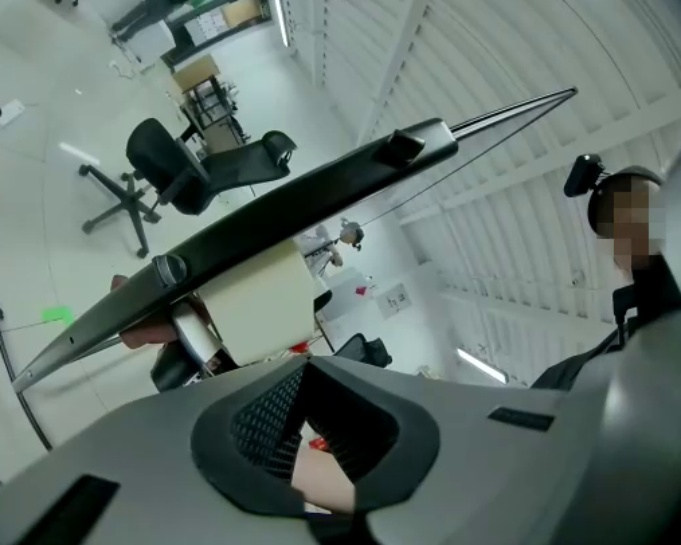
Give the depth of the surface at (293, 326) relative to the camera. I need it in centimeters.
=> 18.4 centimeters.
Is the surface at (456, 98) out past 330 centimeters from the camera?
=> No.
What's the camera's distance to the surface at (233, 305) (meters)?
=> 0.166 meters.
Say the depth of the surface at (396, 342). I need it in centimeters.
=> 371.9 centimeters.
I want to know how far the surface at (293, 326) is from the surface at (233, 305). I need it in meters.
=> 0.059 meters.
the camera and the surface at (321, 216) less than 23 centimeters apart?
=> Yes.
